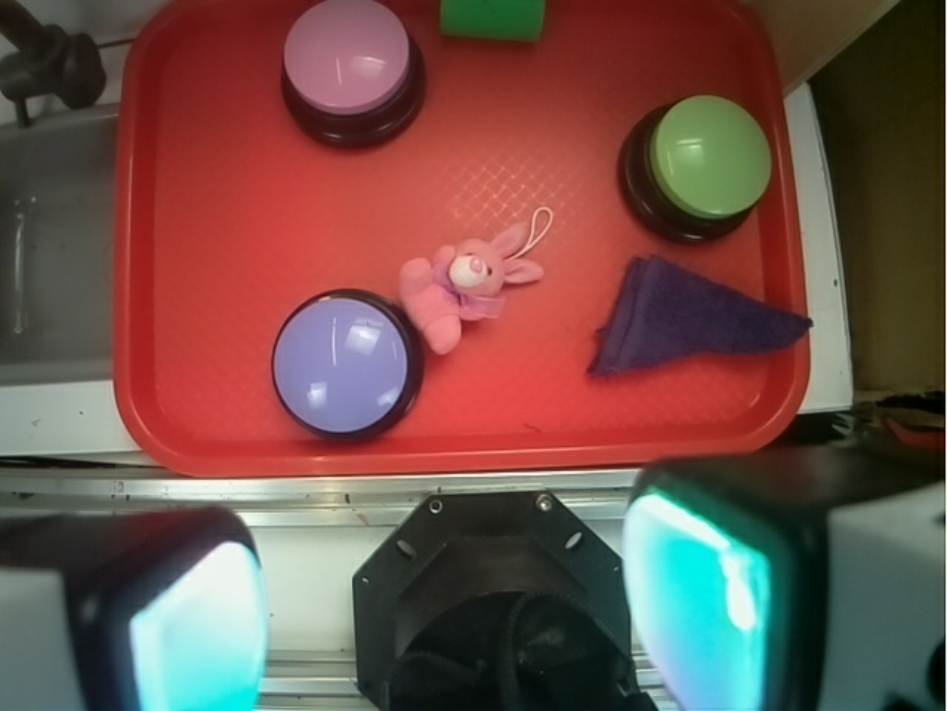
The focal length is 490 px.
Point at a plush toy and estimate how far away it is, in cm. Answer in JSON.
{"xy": [460, 282], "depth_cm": 26.8}
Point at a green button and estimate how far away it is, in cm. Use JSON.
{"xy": [706, 163], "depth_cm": 26.9}
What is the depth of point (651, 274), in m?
0.281
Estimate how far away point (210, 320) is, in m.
0.300
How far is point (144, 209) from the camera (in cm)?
30.0
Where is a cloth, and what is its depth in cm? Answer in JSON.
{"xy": [688, 319], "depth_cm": 28.1}
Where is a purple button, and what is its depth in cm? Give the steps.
Pixel: (342, 366)
Endpoints: (273, 364), (423, 364)
Size in the image = 423 - 273 = 150 px
Real size ≈ 8.5 cm
Depth = focal length * real size / size in the image = 490 * 8.5 / 150 = 27.8 cm
